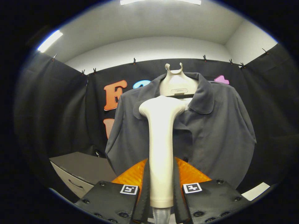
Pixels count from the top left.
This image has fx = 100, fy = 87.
Query: From the viewpoint of this shot, is the spot at pixel (134,173) under 4.2 centimeters away?
Result: No.
Query: At what distance from the camera does the grey collared shirt @ (214,130) appear?
Result: I'd estimate 23.4 centimeters.
Query: I want to know how far the spot at pixel (97,141) is from the camera.
Result: About 109.3 centimeters from the camera.
Query: Between the spot at pixel (126,154) and the spot at pixel (122,61), which is nearer the lens?
Result: I'd say the spot at pixel (126,154).
Query: what's the real distance the grey collared shirt @ (214,130) to the spot at pixel (97,141)
Result: Approximately 124.1 centimeters.
Query: Is the spot at pixel (184,149) nearer the camera than the spot at pixel (113,78) is?
Result: Yes.
Query: depth of the spot at pixel (229,54)
Result: Roughly 93.9 centimeters from the viewpoint.
Query: Give an estimate of the distance between the spot at pixel (122,61) and the spot at pixel (113,78).
Result: Looks like 32.2 centimeters.
